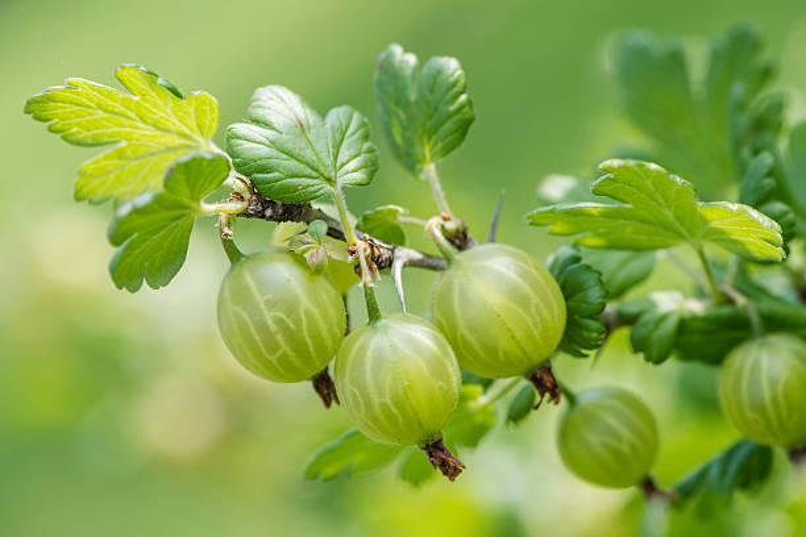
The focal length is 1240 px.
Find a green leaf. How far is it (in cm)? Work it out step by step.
Pixel: (660, 216)
Edges: (534, 211), (779, 232)
Size in pixels = sqrt((779 - 534)**2 + (232 - 211)**2) = 246 px
Physical size ~ 3.2 cm
Depth = focal length * physical size / size in pixels = 1240 * 3.2 / 246 = 16.1 cm
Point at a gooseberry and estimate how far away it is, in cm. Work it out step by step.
Pixel: (401, 384)
Edges: (368, 324), (451, 478)
Size in pixels = sqrt((451 - 368)**2 + (478 - 324)**2) = 175 px
Physical size ~ 2.2 cm
Depth = focal length * physical size / size in pixels = 1240 * 2.2 / 175 = 15.6 cm
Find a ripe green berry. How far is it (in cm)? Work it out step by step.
Pixel: (279, 316)
Edges: (239, 261), (320, 370)
Size in pixels = sqrt((320 - 239)**2 + (370 - 261)**2) = 136 px
Physical size ~ 1.7 cm
Depth = focal length * physical size / size in pixels = 1240 * 1.7 / 136 = 15.5 cm
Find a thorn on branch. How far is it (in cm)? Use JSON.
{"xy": [495, 219], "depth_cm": 17.6}
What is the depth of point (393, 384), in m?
0.151
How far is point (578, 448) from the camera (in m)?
0.186
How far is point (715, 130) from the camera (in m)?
0.229
